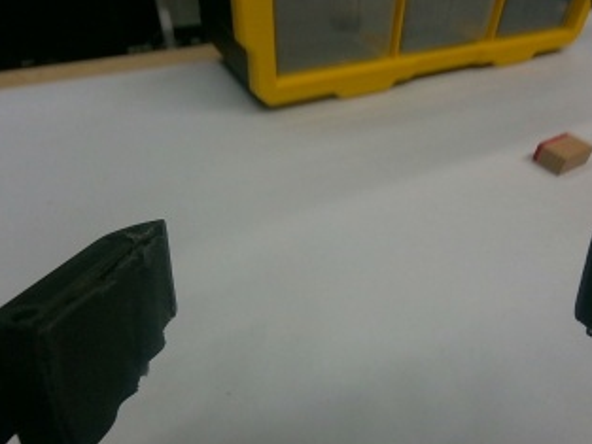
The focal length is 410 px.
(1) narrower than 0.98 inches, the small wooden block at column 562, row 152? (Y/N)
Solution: N.
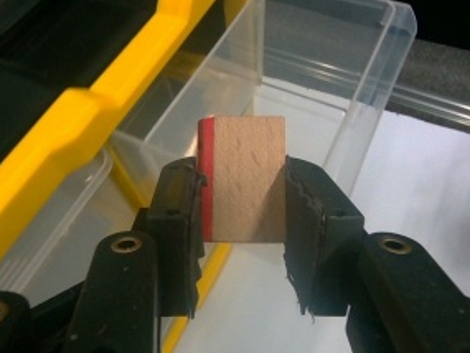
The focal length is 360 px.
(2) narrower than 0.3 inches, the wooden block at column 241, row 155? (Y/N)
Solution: N.
